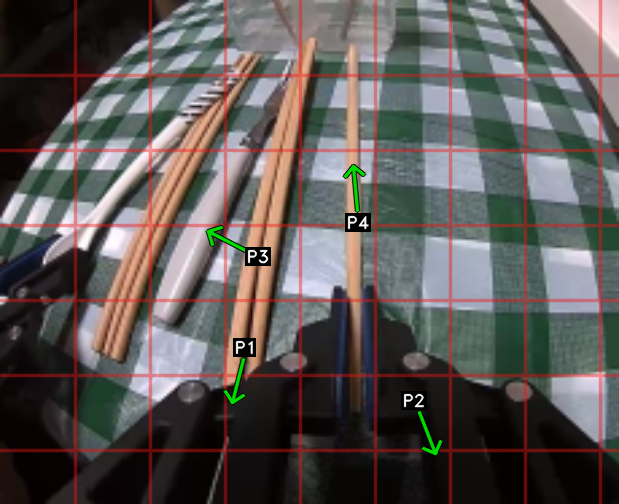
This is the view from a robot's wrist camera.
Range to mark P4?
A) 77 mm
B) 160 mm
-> B)
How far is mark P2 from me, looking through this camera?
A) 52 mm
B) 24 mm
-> A)
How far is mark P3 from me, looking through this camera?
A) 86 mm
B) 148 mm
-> B)
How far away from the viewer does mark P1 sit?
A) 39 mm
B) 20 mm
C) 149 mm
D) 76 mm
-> D)
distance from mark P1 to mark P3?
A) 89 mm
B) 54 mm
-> A)
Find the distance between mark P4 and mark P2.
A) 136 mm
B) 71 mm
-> A)
